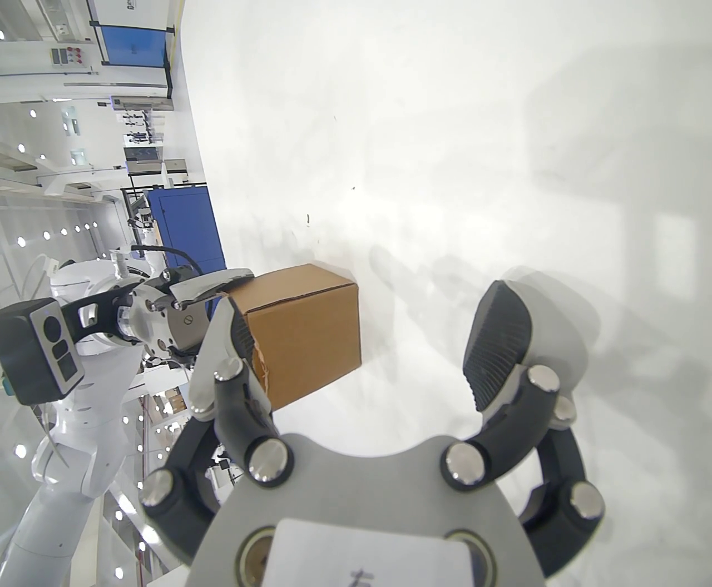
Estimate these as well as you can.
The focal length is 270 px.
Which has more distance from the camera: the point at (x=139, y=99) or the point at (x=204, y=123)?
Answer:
the point at (x=139, y=99)
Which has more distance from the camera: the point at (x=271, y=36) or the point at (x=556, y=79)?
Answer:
the point at (x=271, y=36)
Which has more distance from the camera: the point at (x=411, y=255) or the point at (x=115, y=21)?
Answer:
the point at (x=115, y=21)
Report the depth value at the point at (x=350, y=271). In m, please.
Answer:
0.208m
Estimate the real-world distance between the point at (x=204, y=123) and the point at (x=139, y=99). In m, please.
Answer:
6.222m
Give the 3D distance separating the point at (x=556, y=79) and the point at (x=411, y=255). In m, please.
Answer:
0.095m
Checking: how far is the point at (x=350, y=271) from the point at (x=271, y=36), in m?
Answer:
0.215m
